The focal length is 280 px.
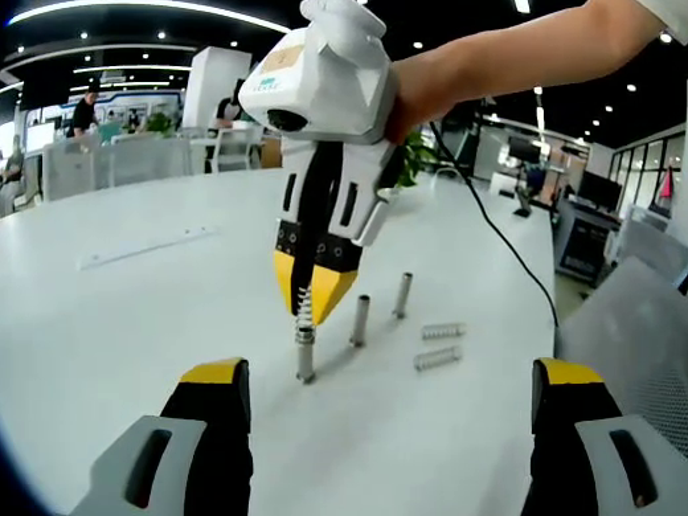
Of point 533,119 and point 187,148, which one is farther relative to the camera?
point 533,119

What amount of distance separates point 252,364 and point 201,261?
0.738 feet

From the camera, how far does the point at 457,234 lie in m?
0.673

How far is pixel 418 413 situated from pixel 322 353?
0.110 metres

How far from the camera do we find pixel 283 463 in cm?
15.6

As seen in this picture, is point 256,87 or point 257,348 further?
point 257,348

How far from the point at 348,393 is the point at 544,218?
137.8 centimetres

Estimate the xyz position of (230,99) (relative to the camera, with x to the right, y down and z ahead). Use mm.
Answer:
(-1892, -2448, 3680)

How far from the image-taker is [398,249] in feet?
1.761

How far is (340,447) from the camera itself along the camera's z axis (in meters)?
0.175

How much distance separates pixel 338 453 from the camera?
0.170m

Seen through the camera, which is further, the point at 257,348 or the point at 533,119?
the point at 533,119

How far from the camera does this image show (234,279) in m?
0.368

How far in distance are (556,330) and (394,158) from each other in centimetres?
37.5

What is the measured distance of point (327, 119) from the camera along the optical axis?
12.4 cm

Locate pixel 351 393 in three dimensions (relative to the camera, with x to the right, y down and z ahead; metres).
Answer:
(0.003, 0.119, 0.225)

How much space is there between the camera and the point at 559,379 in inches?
2.75

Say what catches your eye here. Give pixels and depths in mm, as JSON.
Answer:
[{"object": "spring", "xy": [303, 311], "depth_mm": 195}]
